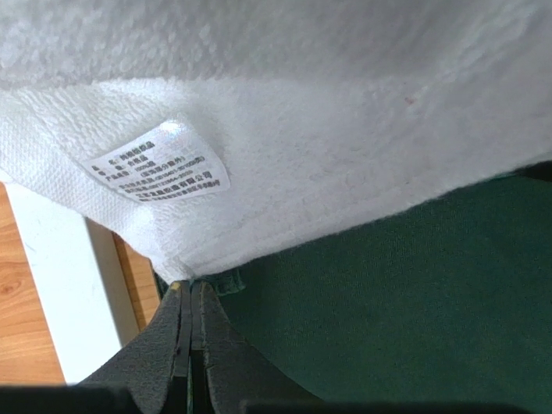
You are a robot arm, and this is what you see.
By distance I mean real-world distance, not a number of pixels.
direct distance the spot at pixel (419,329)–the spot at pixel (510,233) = 5 centimetres.
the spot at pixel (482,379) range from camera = 19 centimetres.
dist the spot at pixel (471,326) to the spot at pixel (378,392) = 4 centimetres.
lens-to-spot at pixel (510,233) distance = 18 centimetres.
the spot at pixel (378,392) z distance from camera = 20 centimetres.
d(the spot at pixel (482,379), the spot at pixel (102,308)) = 14 centimetres.
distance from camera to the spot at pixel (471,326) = 19 centimetres.
